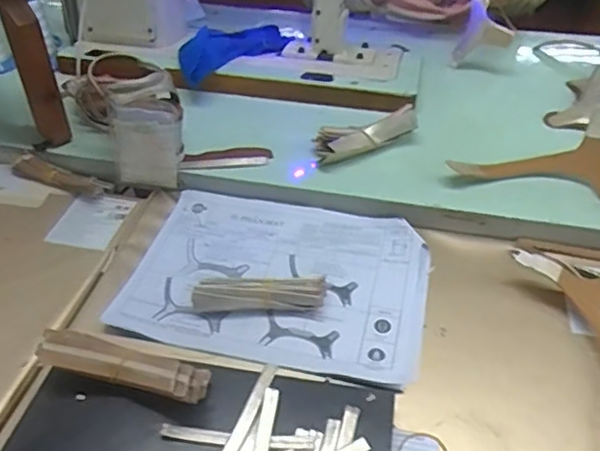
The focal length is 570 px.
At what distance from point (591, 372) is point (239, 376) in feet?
1.060

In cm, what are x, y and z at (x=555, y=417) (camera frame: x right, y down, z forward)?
(22.0, 16.5, 49.2)

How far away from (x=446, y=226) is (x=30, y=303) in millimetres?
452

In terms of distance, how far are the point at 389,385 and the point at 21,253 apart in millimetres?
414

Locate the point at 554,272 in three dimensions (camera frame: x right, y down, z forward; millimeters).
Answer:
(255, 47, 574)

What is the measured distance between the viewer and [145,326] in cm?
56.2

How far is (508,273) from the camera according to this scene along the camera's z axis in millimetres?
610

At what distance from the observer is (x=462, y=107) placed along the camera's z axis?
836mm

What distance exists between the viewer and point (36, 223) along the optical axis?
667 mm

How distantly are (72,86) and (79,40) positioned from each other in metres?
0.096

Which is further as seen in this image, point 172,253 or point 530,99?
point 530,99

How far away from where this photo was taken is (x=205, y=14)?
1.061m

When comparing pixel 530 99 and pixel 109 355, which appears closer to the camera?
pixel 109 355

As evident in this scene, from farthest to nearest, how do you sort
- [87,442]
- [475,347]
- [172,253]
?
1. [172,253]
2. [475,347]
3. [87,442]

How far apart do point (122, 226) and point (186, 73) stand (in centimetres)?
25.4

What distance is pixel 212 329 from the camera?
1.844 feet

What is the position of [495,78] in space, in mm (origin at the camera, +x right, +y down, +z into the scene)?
(307, -230, 901)

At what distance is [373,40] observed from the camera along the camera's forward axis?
95.2 cm

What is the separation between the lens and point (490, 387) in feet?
1.677

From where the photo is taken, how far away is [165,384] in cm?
46.2

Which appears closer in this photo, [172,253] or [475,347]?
[475,347]

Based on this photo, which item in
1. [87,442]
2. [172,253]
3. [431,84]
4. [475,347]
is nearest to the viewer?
[87,442]

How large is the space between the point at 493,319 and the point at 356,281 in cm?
14.2
